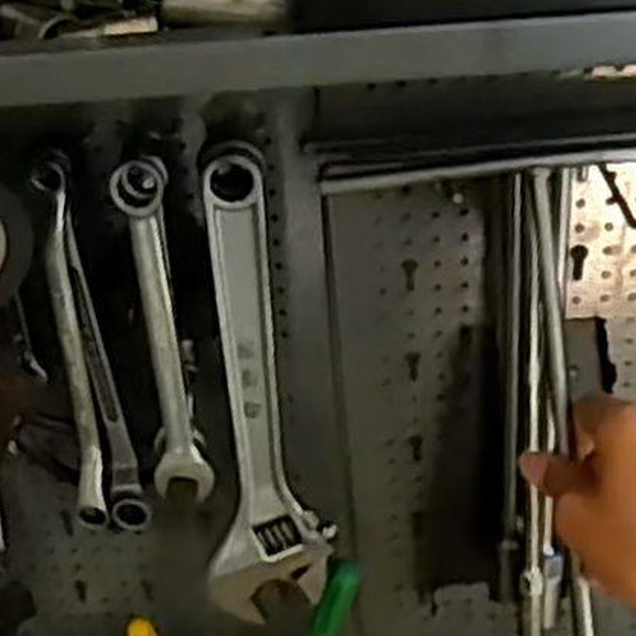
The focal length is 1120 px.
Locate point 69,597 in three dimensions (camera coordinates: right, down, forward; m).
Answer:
(-0.168, 0.188, 0.758)

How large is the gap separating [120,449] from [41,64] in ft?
0.991

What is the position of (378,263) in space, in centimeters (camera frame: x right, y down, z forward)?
(3.2, -3.0, 61.4)

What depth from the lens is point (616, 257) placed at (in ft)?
2.024

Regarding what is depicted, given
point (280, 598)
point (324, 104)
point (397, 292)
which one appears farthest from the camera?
point (280, 598)

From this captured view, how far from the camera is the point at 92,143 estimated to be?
567 mm

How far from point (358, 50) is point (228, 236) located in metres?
0.187

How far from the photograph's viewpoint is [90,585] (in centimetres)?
75.4

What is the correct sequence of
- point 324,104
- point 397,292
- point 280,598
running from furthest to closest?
point 280,598
point 397,292
point 324,104

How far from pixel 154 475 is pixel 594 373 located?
0.831 feet

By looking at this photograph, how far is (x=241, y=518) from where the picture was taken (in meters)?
0.635

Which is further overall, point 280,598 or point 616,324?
point 280,598

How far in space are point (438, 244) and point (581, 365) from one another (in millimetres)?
113

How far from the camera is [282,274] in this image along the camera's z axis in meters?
0.613

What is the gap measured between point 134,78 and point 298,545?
348 millimetres

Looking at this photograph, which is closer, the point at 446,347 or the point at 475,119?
the point at 475,119

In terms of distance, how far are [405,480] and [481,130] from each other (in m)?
0.231

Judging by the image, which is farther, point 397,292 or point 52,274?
point 397,292

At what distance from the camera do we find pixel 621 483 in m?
0.453

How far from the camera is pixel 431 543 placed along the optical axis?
722mm

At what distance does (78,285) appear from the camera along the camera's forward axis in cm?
57.3

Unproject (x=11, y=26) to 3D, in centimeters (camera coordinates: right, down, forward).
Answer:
(-11.5, -10.9, 40.8)

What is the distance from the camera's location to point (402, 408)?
0.668m
